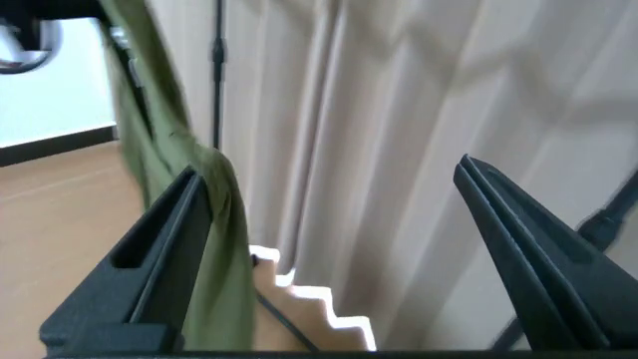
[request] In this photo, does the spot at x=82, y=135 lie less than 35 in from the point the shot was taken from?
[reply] no
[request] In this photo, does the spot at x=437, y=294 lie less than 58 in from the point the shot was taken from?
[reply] yes
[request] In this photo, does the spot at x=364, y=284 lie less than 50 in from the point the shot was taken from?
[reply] yes
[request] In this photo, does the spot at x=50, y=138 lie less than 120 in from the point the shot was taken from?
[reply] yes
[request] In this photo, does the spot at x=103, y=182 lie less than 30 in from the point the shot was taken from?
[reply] no
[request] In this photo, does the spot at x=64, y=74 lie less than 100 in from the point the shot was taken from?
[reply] yes
